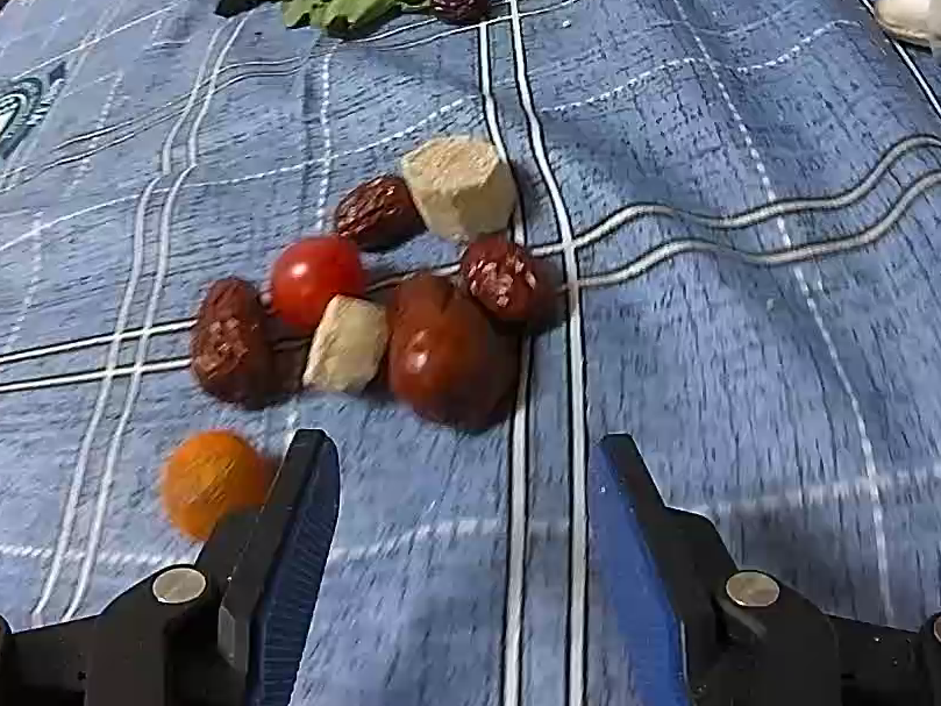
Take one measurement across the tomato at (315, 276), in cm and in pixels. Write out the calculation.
True size: about 3.1 cm
Edge pixels: (273, 308), (356, 247)
Apparent size = sqrt((356 - 273)^2 + (308 - 247)^2) = 103 px
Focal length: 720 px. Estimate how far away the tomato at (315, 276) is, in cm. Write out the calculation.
Depth = focal length * true size / apparent size = 720 * 3.1 / 103 = 21.7 cm
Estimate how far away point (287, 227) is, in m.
0.255
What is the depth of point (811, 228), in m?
0.187
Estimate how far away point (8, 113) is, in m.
0.440
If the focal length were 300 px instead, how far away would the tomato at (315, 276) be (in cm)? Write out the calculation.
Depth = focal length * true size / apparent size = 300 * 3.1 / 103 = 9.0 cm
